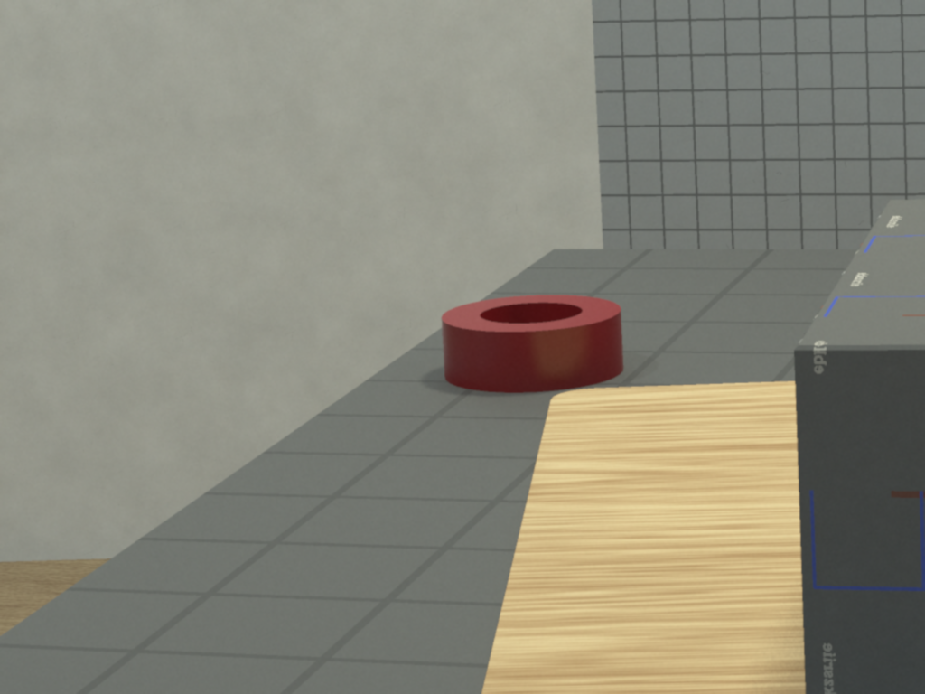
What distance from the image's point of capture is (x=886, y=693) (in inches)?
24.63

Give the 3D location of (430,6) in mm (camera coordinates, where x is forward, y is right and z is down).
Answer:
(3057, -31, -324)

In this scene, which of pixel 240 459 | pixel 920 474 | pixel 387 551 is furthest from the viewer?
pixel 240 459

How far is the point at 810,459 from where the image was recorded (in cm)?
61.9

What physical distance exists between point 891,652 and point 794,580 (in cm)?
13.0

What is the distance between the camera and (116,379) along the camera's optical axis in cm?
316.1

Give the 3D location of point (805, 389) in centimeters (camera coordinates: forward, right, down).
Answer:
(61.6, 6.6, 0.8)

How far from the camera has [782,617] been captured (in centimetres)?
72.5

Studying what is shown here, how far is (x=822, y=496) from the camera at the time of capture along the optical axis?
2.034 feet

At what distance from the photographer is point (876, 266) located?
0.689 m

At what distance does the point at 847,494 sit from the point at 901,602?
0.024 metres

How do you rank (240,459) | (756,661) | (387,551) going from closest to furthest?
(756,661)
(387,551)
(240,459)

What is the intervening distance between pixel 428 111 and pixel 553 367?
6.959ft

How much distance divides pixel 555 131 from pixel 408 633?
7.723 feet

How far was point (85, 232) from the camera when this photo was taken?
3.132m

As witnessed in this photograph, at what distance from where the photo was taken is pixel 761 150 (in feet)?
4.243

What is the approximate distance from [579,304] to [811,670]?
0.385 m

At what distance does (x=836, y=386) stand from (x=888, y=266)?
0.080 meters

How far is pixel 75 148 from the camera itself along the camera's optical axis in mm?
3115

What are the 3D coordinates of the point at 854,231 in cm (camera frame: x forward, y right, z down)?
(128.9, 15.8, -4.6)

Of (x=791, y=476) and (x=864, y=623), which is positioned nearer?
(x=864, y=623)
